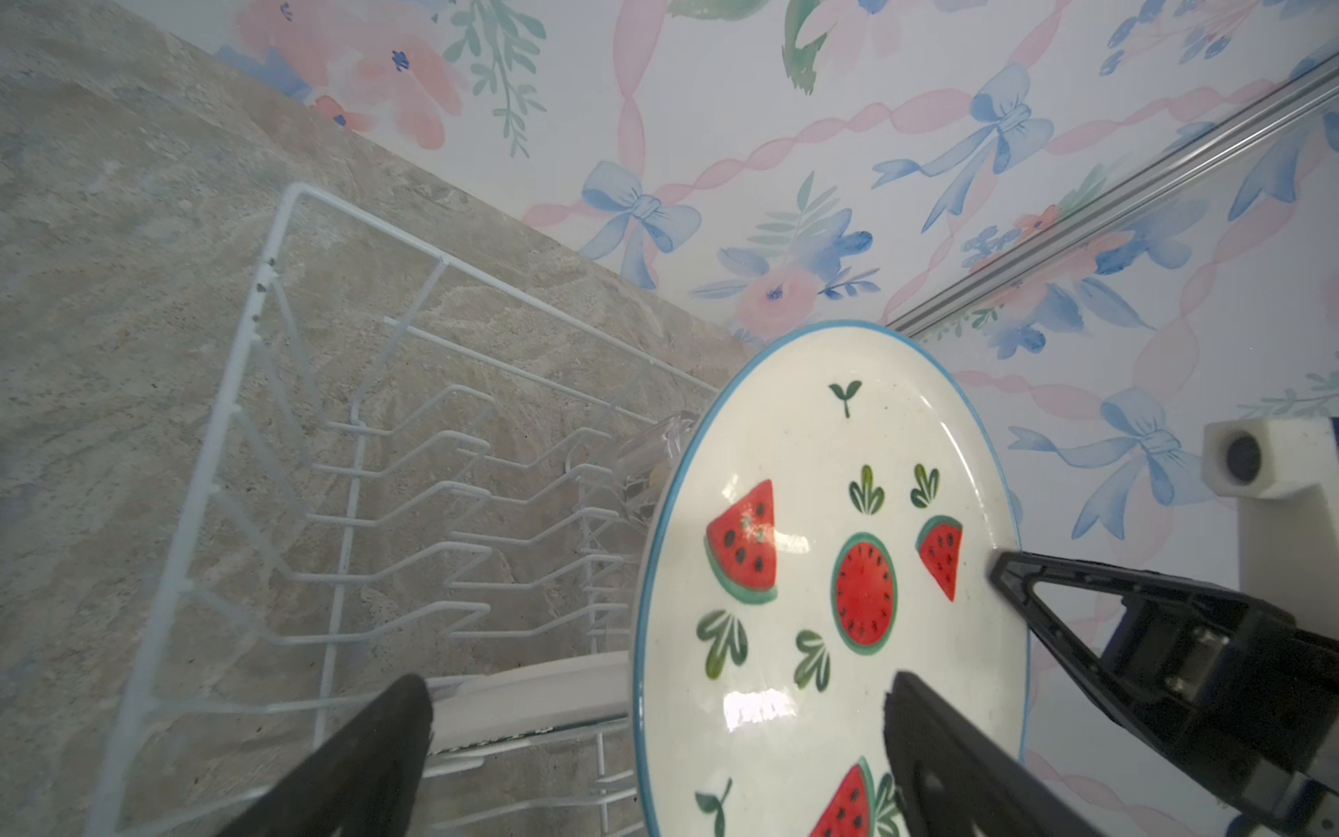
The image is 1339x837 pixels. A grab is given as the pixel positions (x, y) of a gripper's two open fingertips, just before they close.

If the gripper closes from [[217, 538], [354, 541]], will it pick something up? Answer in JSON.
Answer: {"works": false, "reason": "finger_hits_object"}

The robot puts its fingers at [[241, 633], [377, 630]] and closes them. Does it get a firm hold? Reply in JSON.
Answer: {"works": true}

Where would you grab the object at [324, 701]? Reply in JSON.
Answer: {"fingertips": [[197, 586], [416, 572]]}

